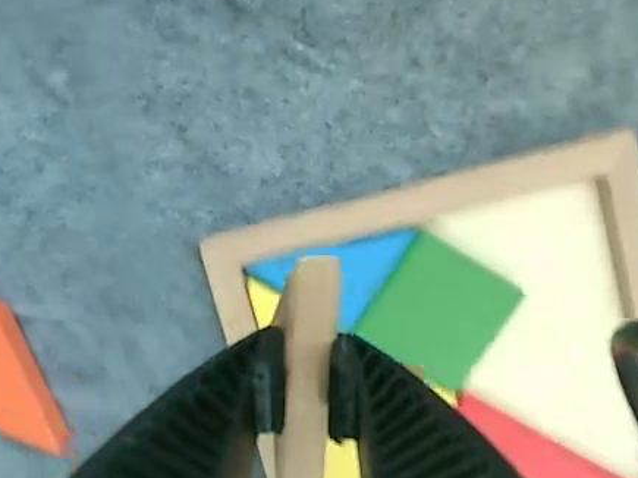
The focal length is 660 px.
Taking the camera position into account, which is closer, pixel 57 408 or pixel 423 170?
pixel 423 170

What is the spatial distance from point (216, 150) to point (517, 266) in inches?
3.51

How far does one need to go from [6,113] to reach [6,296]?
0.05 m

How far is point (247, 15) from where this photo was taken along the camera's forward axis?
0.18 metres

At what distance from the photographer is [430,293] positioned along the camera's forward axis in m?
0.18

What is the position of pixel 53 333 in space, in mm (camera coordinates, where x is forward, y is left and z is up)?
(200, 78, -28)

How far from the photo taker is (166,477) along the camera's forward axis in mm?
89

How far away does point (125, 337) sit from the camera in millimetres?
198

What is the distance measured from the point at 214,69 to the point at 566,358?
0.13m

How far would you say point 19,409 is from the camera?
196 mm

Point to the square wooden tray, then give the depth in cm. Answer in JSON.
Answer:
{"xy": [448, 191], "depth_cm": 17.5}

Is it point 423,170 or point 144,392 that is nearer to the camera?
point 423,170

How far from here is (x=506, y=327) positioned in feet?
0.60

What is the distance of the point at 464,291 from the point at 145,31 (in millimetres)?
111

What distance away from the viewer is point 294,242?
0.18m

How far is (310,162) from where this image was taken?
7.23 inches

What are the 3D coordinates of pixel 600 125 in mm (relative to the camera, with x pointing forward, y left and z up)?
(176, -76, 31)
